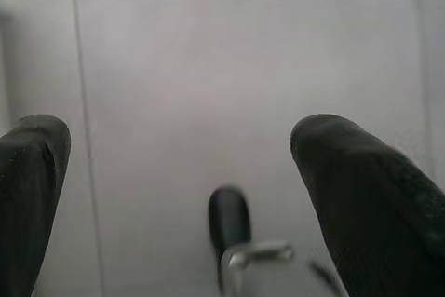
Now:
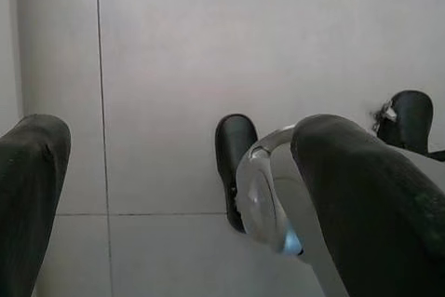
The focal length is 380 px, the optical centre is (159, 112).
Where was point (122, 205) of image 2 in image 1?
[116, 277]
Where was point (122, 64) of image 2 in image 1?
[109, 143]
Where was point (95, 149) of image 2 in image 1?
[87, 224]
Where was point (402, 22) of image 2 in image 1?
[372, 93]
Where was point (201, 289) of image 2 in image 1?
out of view
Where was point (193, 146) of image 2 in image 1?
[180, 218]
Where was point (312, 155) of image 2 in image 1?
on the gripper
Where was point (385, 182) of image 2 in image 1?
on the gripper
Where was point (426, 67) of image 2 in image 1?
[398, 134]
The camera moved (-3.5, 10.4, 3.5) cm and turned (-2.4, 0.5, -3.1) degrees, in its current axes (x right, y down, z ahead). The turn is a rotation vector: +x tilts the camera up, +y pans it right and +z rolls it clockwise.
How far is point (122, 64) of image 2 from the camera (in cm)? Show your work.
Match in image 1: (109, 143)
Lens distortion: small
Corrected for the turn = (109, 143) rotated by (2.4, -0.5, 3.1) degrees = (105, 124)
Parallax in y = 124 - 64 = 60 px
Pixels from centre = 124 - 112 = 12 px
Depth = (focal length * move down - pixels from centre * move ahead) / parallax = (380 * 10.4 - 12 * 3.5) / 60 = (3952 - 42) / 60 = 3910 / 60 = 65.2 cm
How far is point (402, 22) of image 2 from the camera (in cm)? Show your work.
Match in image 1: (372, 93)
Lens distortion: small
Corrected for the turn = (372, 93) rotated by (2.4, -0.5, 3.1) degrees = (369, 89)
Parallax in y = 89 - 22 = 67 px
Pixels from centre = 89 - 112 = -23 px
Depth = (focal length * move down - pixels from centre * move ahead) / parallax = (380 * 10.4 - (-23) * 3.5) / 67 = (3952 - (-80.5)) / 67 = 4032.5 / 67 = 60.2 cm
